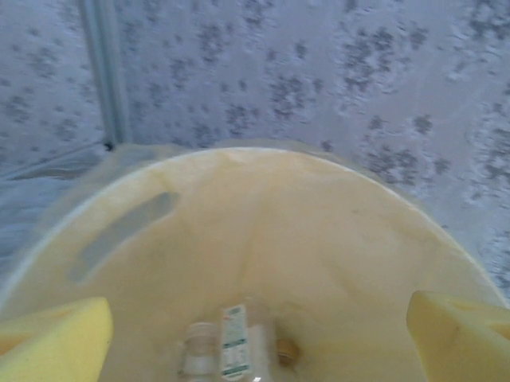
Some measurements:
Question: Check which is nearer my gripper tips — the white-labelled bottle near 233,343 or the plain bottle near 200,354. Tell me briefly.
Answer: Nearer: the white-labelled bottle

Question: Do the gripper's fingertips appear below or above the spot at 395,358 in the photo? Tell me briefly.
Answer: The gripper's fingertips appear above the spot at 395,358 in the photo.

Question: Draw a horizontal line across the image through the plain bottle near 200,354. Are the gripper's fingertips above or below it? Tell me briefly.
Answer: In the image, the gripper's fingertips are above the plain bottle near 200,354.

